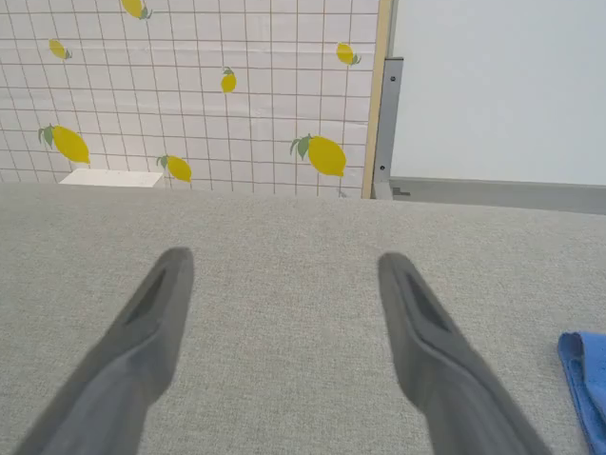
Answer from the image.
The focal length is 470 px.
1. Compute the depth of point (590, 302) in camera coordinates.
14.3 in
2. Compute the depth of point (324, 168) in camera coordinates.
36.5 in
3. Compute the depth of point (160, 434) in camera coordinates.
9.8 in
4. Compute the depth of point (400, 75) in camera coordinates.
35.9 in
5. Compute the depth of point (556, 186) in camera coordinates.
40.8 in
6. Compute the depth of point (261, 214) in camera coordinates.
17.1 in
